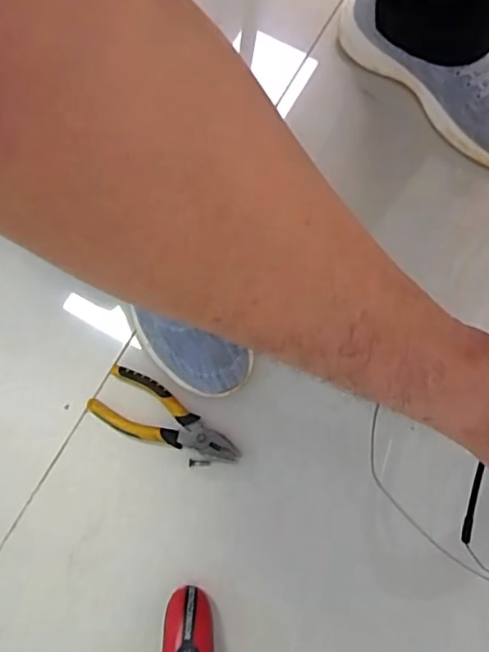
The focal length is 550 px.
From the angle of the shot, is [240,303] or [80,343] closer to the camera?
[240,303]

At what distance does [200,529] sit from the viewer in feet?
1.801

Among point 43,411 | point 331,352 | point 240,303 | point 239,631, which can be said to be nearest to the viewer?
point 240,303

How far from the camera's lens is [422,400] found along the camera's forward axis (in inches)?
8.26

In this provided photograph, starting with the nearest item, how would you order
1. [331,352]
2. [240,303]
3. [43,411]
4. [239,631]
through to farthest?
[240,303] → [331,352] → [239,631] → [43,411]

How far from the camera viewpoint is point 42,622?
1.743 ft

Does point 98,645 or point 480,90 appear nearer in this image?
point 98,645

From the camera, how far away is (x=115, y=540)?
1.796ft

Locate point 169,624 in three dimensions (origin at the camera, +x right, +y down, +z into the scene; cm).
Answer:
(-6.9, 27.3, 49.8)

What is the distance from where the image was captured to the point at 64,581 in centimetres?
54.0

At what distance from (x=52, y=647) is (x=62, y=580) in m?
0.060

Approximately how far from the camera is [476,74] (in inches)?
22.83

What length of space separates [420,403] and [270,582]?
0.391 metres

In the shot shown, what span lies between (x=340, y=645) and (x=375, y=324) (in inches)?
17.84

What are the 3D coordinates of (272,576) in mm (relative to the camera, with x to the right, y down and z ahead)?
(28, 245, 533)

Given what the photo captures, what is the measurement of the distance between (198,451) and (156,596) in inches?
5.68

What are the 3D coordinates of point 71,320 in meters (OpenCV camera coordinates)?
(-0.191, -0.006, 0.605)

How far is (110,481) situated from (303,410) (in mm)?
212

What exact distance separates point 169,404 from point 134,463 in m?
0.071

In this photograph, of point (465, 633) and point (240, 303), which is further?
point (465, 633)

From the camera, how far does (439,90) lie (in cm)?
59.9

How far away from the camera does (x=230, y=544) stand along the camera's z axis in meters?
0.541

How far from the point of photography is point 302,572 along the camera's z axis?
21.14 inches
